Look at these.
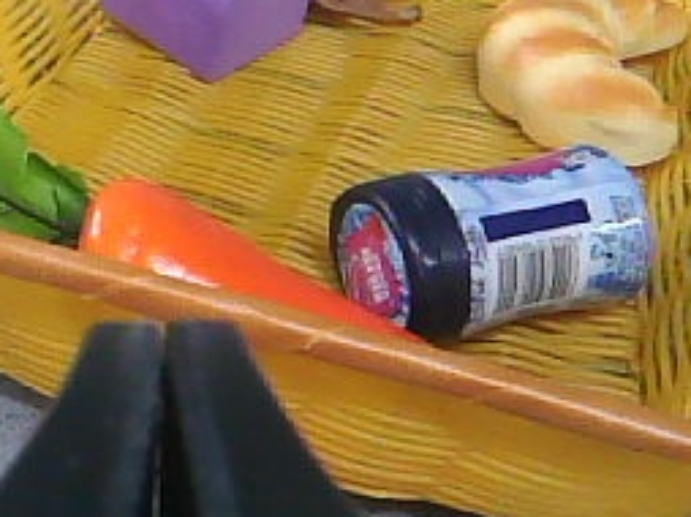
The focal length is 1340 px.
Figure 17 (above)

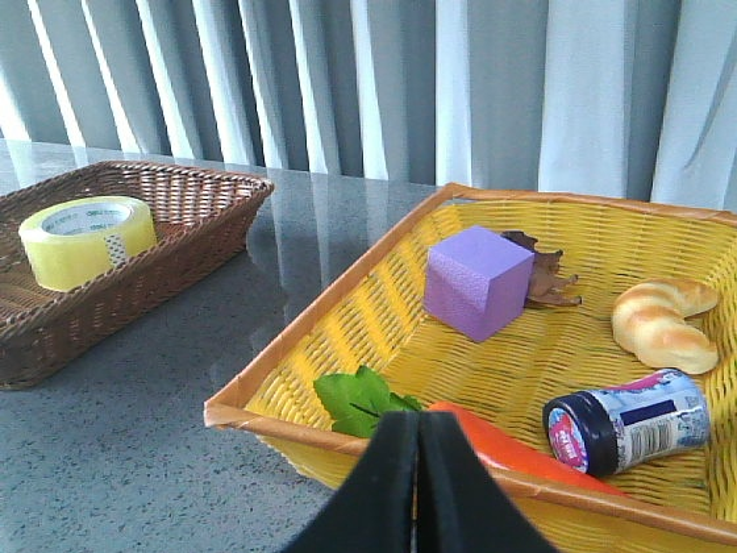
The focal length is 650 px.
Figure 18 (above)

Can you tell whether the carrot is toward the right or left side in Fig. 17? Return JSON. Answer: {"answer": "left"}
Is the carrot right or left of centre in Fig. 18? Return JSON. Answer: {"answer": "right"}
